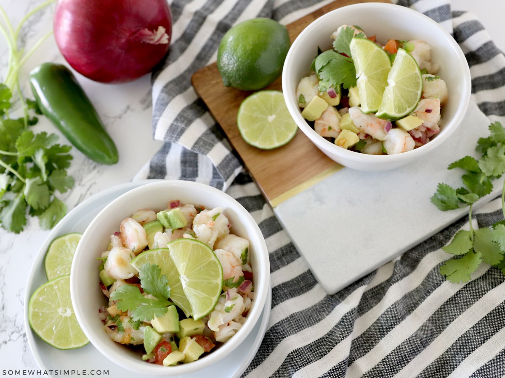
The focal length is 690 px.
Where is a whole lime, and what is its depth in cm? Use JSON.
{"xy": [253, 53], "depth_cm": 50.2}
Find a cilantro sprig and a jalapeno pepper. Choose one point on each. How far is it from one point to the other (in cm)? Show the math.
Cilantro sprig: at (336, 63), depth ≈ 48.3 cm
Jalapeno pepper: at (71, 111), depth ≈ 53.9 cm
Gap in the image plane ≈ 20.1 cm
Depth gap = 53.9 - 48.3 = 5.6 cm
Distance = √(gap in the image plane² + depth gap²) = √(20.1² + 5.6²) = 20.9 cm
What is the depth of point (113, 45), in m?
0.51
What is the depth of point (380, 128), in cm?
48.0
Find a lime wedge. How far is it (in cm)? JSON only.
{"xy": [369, 72], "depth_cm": 47.2}
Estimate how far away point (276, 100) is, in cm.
52.8
